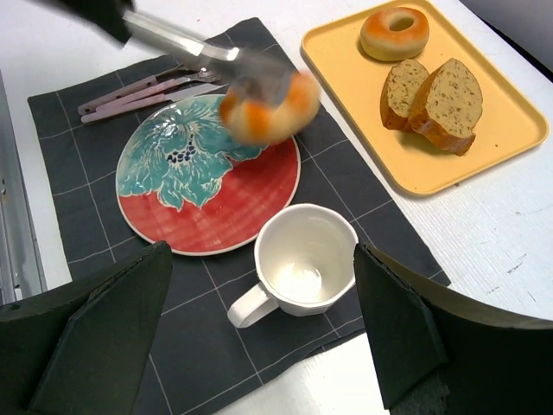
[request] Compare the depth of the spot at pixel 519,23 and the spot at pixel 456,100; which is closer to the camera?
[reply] The spot at pixel 456,100.
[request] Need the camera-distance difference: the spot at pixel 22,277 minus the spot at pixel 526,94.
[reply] Approx. -0.075 m.
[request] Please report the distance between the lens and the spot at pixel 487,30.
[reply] Approx. 0.507 m.
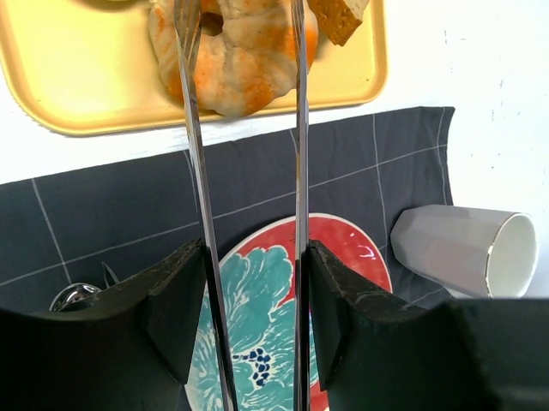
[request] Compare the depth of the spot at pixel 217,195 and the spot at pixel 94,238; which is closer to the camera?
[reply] The spot at pixel 94,238.
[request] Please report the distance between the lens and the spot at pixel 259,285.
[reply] Approx. 0.287 m.
